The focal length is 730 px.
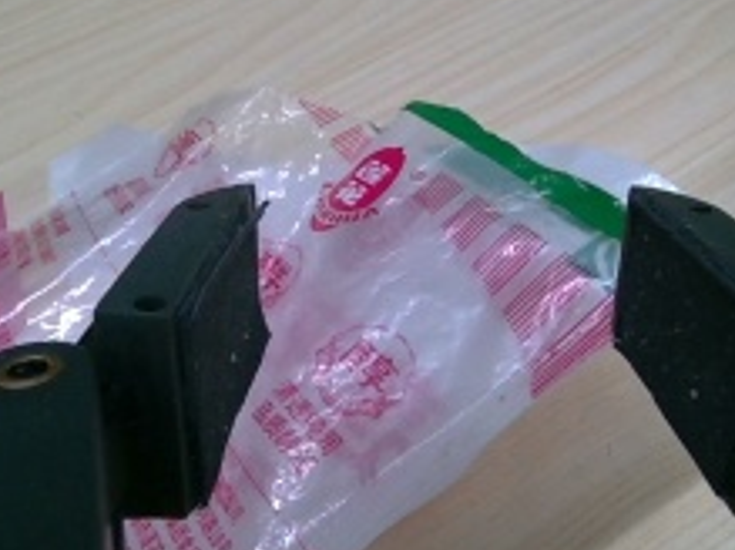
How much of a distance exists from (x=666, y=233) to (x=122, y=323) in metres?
0.067

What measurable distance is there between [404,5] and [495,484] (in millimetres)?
186

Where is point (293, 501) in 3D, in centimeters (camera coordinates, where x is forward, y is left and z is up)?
(13.5, 1.3, -4.1)

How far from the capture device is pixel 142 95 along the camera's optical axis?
0.841 feet

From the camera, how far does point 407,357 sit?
147 mm

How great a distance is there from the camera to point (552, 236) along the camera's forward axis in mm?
153

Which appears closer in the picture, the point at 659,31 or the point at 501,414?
the point at 501,414

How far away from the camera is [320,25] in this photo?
0.890 feet

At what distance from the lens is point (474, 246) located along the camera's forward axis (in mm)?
156

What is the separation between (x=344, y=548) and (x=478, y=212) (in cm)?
7.3

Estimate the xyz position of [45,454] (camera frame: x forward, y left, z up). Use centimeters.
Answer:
(6.3, 2.7, -1.5)

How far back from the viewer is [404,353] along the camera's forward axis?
0.485ft

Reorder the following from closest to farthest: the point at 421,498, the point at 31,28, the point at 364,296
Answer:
the point at 421,498 → the point at 364,296 → the point at 31,28

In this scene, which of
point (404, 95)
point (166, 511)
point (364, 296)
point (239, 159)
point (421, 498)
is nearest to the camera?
point (166, 511)

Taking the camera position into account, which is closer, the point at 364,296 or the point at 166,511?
the point at 166,511

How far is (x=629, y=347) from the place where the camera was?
0.110 metres

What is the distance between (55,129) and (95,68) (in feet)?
0.107

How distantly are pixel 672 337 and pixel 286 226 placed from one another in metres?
0.098

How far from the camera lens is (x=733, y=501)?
0.082 metres

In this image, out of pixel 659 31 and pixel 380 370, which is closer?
pixel 380 370

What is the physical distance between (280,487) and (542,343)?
56 millimetres

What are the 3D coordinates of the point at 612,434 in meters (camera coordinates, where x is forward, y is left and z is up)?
(0.167, -0.056, -0.037)

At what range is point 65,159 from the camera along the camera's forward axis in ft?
0.782
